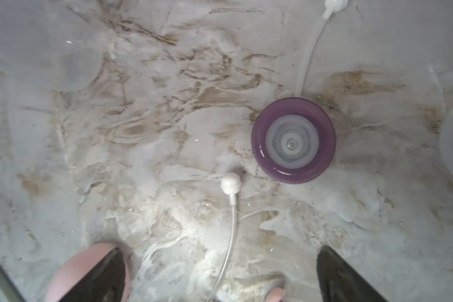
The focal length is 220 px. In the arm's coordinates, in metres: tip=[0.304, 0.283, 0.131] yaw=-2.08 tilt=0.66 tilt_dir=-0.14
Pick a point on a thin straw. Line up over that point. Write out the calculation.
Thin straw: pixel (233, 228)
Where the gripper would land: (256, 212)
Error right in the picture ≈ -0.020 m
Error up in the picture ≈ -0.015 m
Picture right, in the arm's axes = (cos(yaw), sin(yaw)) = (cos(-2.08), sin(-2.08)) = (-0.487, -0.873)
Picture up, in the arm's axes = (-sin(yaw), cos(yaw)) = (0.873, -0.487)
Move = error right × picture right + error up × picture up = -0.020 × (-0.487, -0.873) + (-0.015) × (0.873, -0.487) = (-0.003, 0.025) m
New position = tip + move = (0.304, 0.283) + (-0.003, 0.025) = (0.301, 0.308) m
Length of the move = √((-0.003)² + 0.025²) = 0.025 m
Lined up before moving (within 0.02 m)? 0.025 ≥ 0.02, so no
